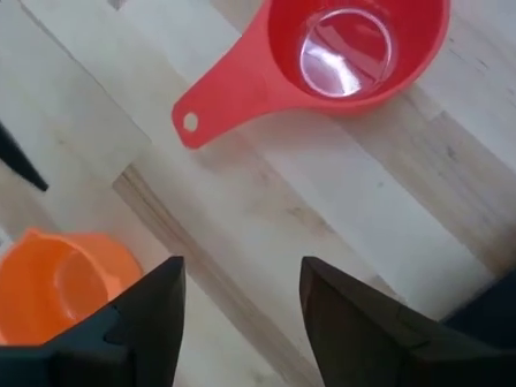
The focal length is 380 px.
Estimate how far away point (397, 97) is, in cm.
20.8
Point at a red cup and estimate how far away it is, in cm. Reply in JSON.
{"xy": [326, 55], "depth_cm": 21.3}
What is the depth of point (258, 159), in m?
0.231
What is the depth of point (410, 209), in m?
0.208
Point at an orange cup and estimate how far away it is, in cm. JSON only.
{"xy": [60, 275], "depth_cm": 26.6}
